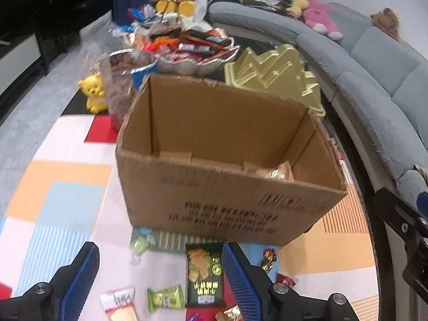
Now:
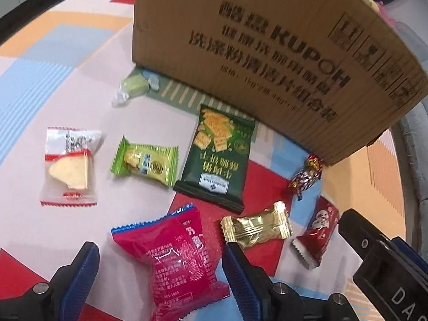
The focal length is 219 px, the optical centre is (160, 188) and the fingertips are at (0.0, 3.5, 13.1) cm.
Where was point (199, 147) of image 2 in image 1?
[192, 281]
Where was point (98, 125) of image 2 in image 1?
[128, 282]
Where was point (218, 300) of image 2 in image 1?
out of view
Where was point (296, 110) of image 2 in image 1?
[248, 233]
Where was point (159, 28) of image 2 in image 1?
[146, 213]
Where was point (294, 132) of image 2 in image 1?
[250, 240]
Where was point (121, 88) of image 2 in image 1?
[132, 252]
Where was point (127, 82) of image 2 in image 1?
[135, 246]
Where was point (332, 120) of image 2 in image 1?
[273, 232]
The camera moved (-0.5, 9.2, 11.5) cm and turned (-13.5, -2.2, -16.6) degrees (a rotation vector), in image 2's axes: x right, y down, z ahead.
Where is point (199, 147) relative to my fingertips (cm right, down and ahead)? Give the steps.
Match in image 1: (192, 281)
Lens distortion: too large to triangulate
Estimated depth ~ 15.8 cm
Right of the camera = (x - centre x) * depth / focal length = (199 - 160) * 15.8 / 219 = 2.8 cm
Down from the camera = (y - centre y) * depth / focal length = (147 - 188) * 15.8 / 219 = -3.0 cm
From the fingertips = (right, down, depth) - fingertips = (2.8, -3.0, 15.8) - (0.0, 3.5, 13.1) = (2.8, -6.5, 2.7) cm
Is that point where the fingertips would close? no
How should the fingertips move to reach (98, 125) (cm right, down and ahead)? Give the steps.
Match in image 1: (128, 282)
Lens distortion: too large to triangulate
Estimated depth ~ 17.1 cm
Right of the camera ~ -5.1 cm
Down from the camera ~ -5.2 cm
From the fingertips = (right, down, depth) - fingertips = (-5.1, -5.2, 17.1) - (0.0, 3.5, 13.1) = (-5.1, -8.7, 4.0) cm
Is that point where the fingertips would close? no
